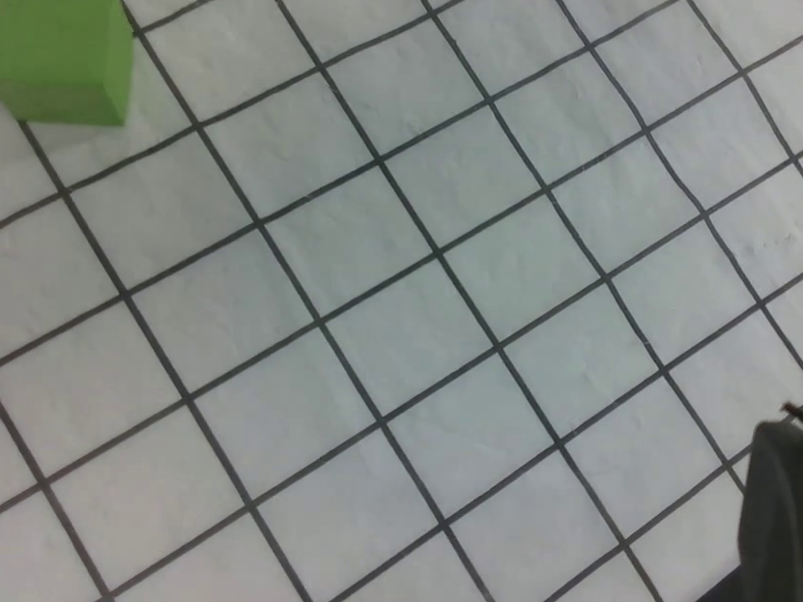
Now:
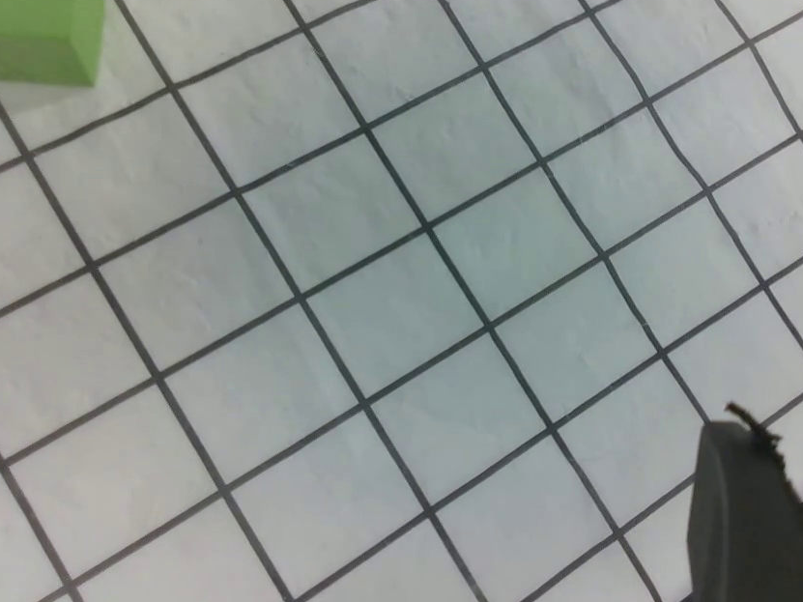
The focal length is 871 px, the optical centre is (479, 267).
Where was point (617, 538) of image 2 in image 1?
[623, 548]
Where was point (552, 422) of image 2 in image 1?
[559, 438]
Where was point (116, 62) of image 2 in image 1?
[145, 102]
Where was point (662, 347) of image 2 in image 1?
[663, 364]
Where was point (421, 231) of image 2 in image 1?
[433, 257]
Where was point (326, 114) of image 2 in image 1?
[341, 148]
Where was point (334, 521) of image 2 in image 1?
[354, 533]
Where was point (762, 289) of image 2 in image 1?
[759, 307]
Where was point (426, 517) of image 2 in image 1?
[441, 530]
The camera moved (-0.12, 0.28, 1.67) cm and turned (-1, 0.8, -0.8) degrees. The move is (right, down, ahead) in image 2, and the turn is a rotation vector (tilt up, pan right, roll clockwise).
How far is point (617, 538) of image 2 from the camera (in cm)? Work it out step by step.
In image 1: (623, 548)
Lens distortion: small
Corrected for the turn = (623, 548) rotated by (1, -0.8, 0.8) degrees = (606, 533)
Parallax in x = 606 − 617 = -11 px
Pixels from centre = 606 − 479 = 127 px
Depth = (focal length × move right − pixels from centre × move ahead) / parallax = (871 × (-0.12) − 127 × 1.67) / (-11) = (-104.52 − 212.09) / (-11) = -316.61 / (-11) = 28.8 cm
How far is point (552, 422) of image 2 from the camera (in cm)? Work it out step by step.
In image 1: (559, 438)
Lens distortion: small
Corrected for the turn = (559, 438) rotated by (1, -0.8, 0.8) degrees = (544, 423)
Parallax in x = 544 − 552 = -8 px, too small to triangulate
Depth by eye ≈ 29.6 cm
